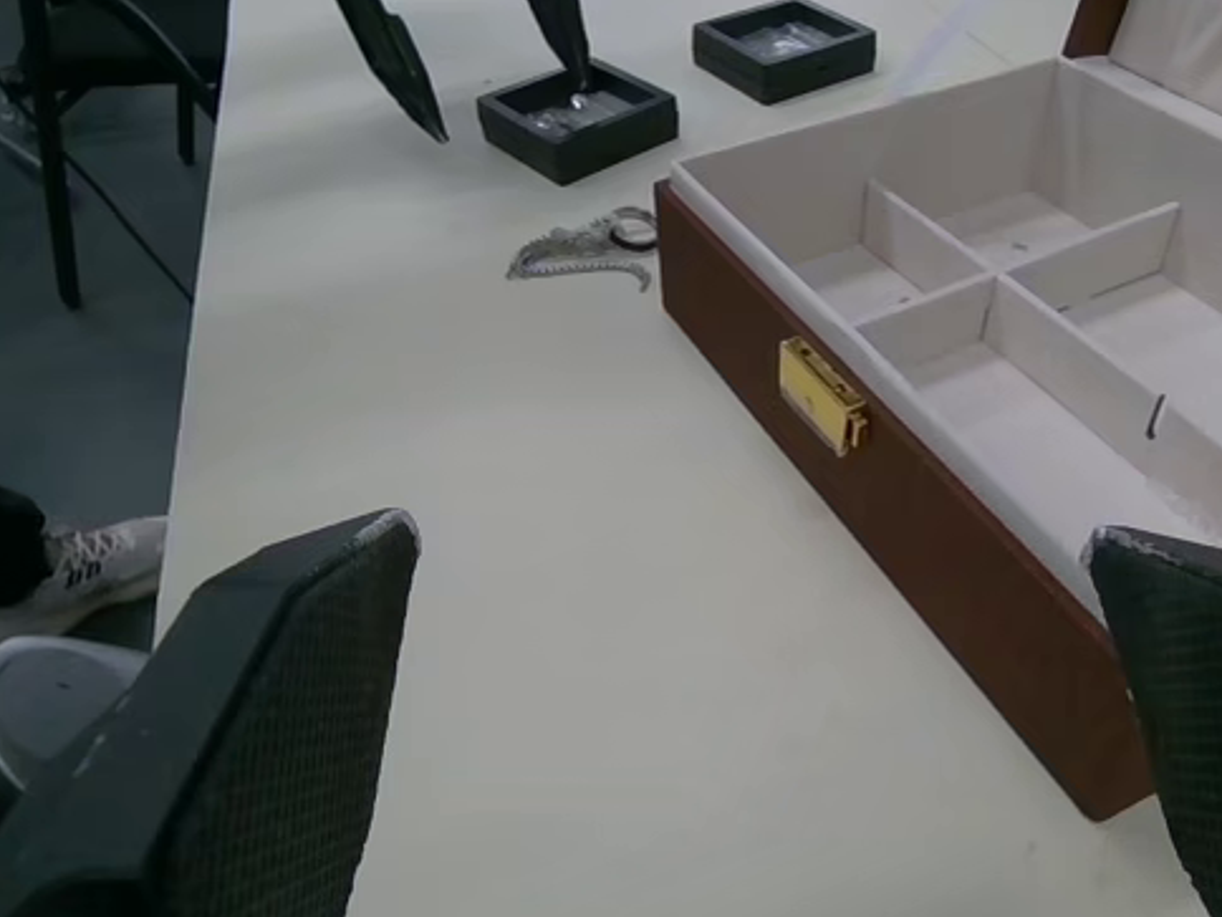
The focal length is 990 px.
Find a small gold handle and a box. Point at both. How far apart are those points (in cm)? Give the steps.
Small gold handle: pixel (824, 400), depth ≈ 25.2 cm
Box: pixel (791, 46), depth ≈ 50.2 cm
Difference in the image plane ≈ 20.2 cm
Depth difference = 50.2 − 25.2 = 25.0 cm
Straight-line distance = √(difference in the image plane² + depth difference²) = √(20.2² + 25.0²) = 32.1 cm
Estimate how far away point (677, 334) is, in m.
0.34
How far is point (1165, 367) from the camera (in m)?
0.30
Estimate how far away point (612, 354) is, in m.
0.34
